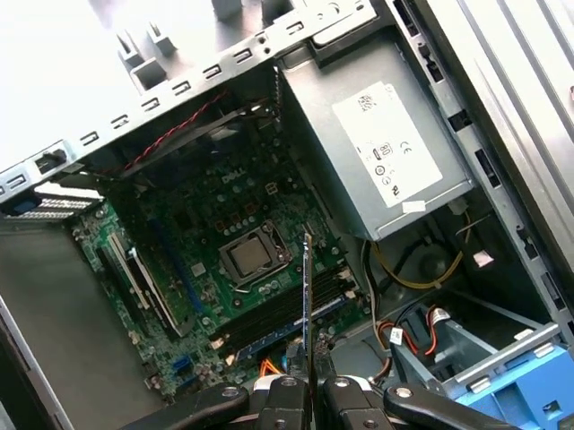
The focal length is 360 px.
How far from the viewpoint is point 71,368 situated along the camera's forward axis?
28.7cm

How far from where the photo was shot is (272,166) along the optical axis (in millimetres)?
380

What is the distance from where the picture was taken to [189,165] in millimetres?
300

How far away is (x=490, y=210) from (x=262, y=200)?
215 mm

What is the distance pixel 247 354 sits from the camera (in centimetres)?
35.9

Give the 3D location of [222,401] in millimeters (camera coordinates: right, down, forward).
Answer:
(-17, 49, 96)

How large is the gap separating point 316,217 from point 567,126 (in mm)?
304

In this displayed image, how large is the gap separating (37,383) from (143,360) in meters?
0.156

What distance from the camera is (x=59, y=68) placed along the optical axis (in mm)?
389

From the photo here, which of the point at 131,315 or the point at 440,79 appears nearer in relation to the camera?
the point at 440,79

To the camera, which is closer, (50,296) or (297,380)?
(297,380)

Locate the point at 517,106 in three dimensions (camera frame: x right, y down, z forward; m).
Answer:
(0.260, -0.128, 0.396)

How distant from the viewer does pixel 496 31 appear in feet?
1.287

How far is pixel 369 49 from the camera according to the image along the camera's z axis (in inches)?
9.35

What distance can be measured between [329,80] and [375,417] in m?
0.207

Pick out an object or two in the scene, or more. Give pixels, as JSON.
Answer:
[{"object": "ram", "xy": [306, 296]}]

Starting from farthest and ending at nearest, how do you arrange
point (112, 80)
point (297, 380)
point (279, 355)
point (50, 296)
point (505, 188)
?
point (112, 80) > point (279, 355) > point (50, 296) > point (505, 188) > point (297, 380)

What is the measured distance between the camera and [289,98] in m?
0.261
